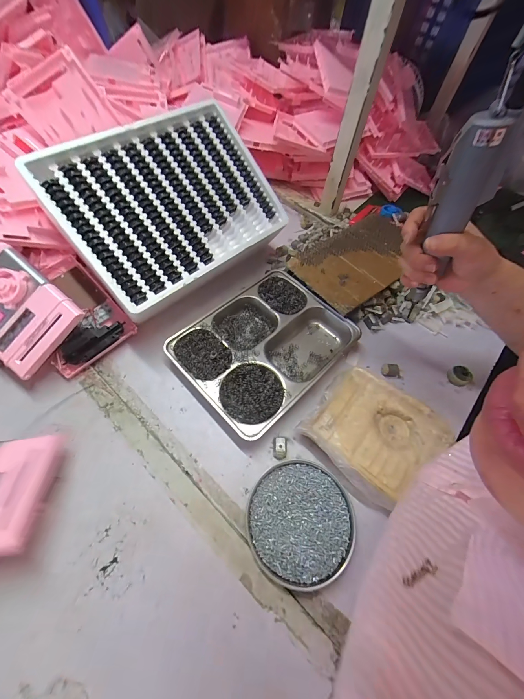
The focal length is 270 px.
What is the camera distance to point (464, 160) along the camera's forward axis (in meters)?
0.235

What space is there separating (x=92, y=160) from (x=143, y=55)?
58.2 centimetres

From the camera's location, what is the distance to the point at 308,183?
29.04 inches

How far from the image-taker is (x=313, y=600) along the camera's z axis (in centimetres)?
32.0

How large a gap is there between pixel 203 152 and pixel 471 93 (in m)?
1.000

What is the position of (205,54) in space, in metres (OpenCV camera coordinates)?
(-0.163, -0.853, 0.781)

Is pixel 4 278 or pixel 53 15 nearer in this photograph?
pixel 4 278

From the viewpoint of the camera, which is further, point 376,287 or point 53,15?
point 53,15

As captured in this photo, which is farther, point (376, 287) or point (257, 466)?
point (376, 287)

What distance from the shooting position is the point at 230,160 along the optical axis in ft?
1.654

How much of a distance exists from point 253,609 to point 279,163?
2.950 feet

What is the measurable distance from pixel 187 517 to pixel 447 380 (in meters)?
0.471

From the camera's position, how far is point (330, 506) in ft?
1.176

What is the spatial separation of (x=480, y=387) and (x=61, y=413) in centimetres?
68.6

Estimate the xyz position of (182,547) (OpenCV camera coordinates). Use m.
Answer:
(-0.098, 0.244, 0.333)

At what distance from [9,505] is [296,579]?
33.3cm

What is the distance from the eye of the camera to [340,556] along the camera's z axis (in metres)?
0.328

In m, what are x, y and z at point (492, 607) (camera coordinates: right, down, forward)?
(0.118, 0.131, 0.138)

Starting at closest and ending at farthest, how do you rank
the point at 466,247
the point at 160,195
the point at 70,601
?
the point at 466,247 < the point at 70,601 < the point at 160,195

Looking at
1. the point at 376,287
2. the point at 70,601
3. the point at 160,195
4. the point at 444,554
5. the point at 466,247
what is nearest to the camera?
the point at 444,554

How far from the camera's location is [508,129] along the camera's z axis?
210 mm

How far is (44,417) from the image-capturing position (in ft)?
1.309

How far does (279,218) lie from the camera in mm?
532
